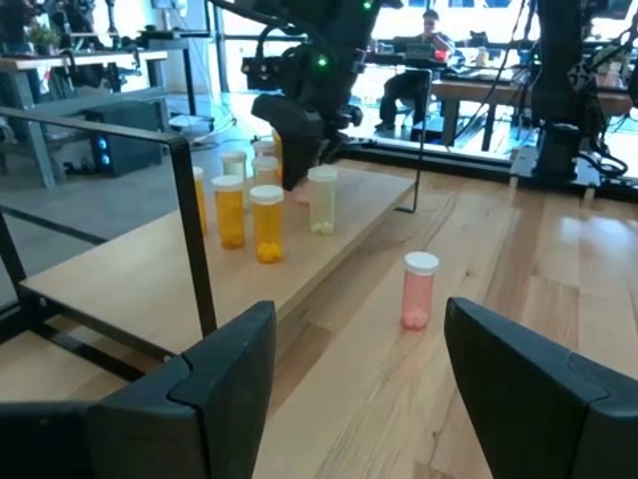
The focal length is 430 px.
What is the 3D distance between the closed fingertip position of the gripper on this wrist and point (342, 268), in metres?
0.341

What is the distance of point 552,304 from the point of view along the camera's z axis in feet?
1.286

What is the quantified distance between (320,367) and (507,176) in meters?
0.516

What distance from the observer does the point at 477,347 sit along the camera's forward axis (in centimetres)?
8.7

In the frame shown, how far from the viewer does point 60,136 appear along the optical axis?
3426 mm

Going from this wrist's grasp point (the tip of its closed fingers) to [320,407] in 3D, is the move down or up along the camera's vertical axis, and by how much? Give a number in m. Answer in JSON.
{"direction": "down", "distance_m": 0.092}

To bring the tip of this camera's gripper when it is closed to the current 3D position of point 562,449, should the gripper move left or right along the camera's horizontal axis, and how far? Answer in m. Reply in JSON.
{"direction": "right", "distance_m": 0.025}

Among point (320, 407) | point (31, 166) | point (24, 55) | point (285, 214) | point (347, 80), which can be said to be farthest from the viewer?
point (31, 166)

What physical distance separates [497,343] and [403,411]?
0.225m

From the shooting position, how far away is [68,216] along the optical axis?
2.681 metres

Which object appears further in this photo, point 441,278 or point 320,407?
point 441,278

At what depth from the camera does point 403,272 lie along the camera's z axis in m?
0.443

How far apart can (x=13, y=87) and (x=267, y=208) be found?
135.89 inches

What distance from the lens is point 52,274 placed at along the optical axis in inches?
13.57

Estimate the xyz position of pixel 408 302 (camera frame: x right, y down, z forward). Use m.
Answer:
(0.073, 0.051, 0.349)

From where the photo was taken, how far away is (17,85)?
2.926 m

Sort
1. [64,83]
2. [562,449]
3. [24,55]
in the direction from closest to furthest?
1. [562,449]
2. [24,55]
3. [64,83]

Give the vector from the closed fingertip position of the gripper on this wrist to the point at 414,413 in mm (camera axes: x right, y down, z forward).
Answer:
(52, 94, 172)

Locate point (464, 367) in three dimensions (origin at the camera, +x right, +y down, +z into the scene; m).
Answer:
(0.032, 0.028, 0.094)

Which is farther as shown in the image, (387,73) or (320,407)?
(387,73)

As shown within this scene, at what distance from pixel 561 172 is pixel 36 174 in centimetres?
380.0

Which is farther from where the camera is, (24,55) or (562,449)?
(24,55)

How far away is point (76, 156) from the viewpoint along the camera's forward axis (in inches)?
137.43

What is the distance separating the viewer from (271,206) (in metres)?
0.352

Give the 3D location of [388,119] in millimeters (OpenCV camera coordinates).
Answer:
(552, -952, 3415)

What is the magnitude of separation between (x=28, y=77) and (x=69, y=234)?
1432 millimetres

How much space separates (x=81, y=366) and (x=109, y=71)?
3.765 m
